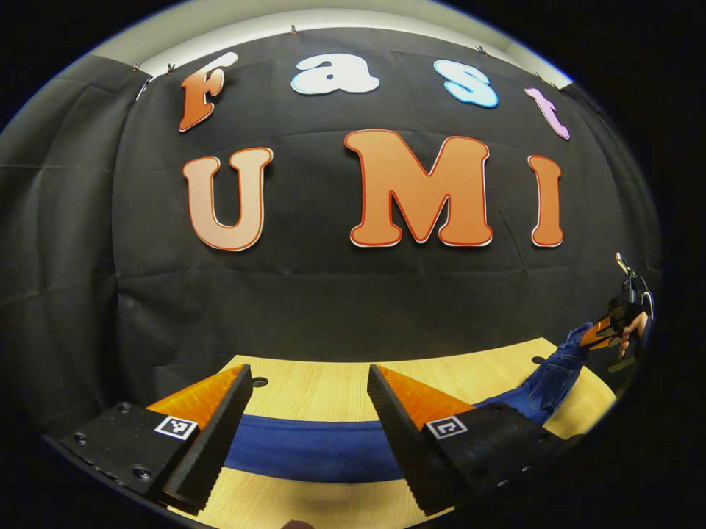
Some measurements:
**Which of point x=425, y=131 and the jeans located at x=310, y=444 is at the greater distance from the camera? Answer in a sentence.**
Of point x=425, y=131 and the jeans located at x=310, y=444, the more distant from the viewpoint is point x=425, y=131.

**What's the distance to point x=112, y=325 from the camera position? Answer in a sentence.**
Point x=112, y=325 appears at a camera distance of 44.4 cm.

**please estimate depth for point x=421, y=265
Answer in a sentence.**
Point x=421, y=265 appears at a camera distance of 59.0 cm.

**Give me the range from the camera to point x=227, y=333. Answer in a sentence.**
The depth of point x=227, y=333 is 63.1 cm.

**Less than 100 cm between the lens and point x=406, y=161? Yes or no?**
yes

